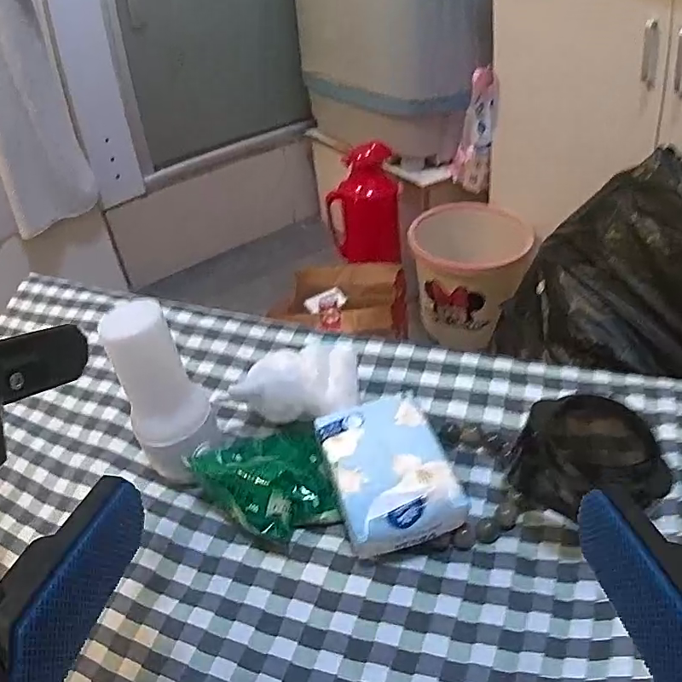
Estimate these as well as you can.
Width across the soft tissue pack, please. Around 0.051 metres, I'd say.
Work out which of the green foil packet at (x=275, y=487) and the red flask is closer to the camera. That's the green foil packet.
